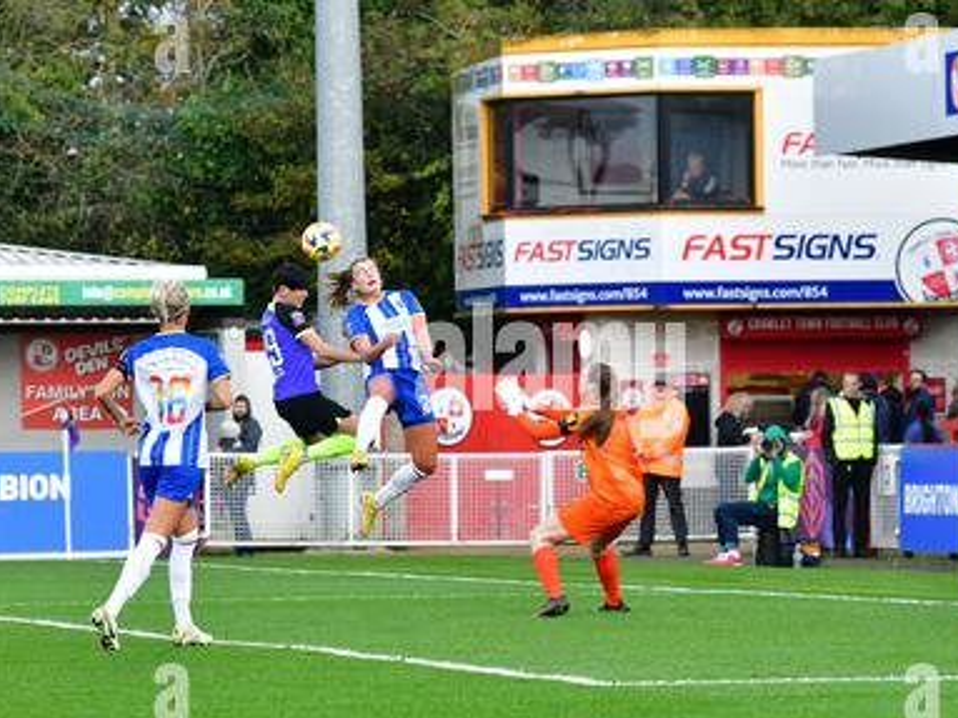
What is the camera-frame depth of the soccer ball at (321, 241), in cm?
2140.6
